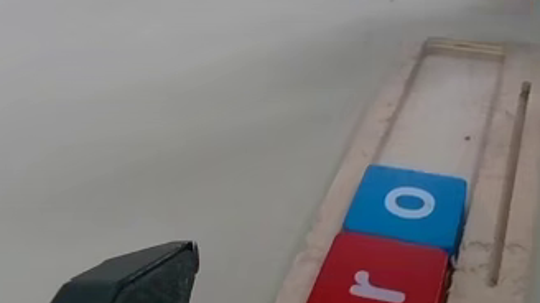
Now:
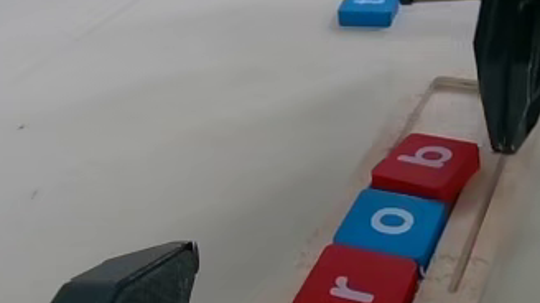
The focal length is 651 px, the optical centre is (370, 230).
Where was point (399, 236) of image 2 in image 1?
[420, 221]
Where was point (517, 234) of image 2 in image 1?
out of view
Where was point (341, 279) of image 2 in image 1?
[361, 274]
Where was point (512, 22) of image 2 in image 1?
moved
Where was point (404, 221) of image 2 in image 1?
[423, 203]
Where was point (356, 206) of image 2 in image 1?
[364, 186]
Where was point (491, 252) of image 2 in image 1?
[526, 237]
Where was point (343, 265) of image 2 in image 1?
[360, 258]
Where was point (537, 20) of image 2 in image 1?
moved
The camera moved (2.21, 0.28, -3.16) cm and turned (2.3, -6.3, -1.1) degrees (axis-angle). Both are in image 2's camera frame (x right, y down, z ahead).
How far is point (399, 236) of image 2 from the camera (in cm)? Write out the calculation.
In image 1: (420, 221)
Lens distortion: small
Without the rotation = (420, 221) rotated by (-2.3, 6.3, 1.1) degrees = (493, 249)
Parallax in x = 493 - 399 = 94 px
Pixels from centre = 493 - 370 = 123 px
Depth = (focal length * move right - pixels from centre * move ahead) / parallax = (651 * 2.21 - 123 * (-3.16)) / 94 = (1438.71 - (-388.68)) / 94 = 1827.39 / 94 = 19.4 cm
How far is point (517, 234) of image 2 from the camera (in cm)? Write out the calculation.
In image 1: out of view, so can't triangulate
Estimated depth: about 20.7 cm
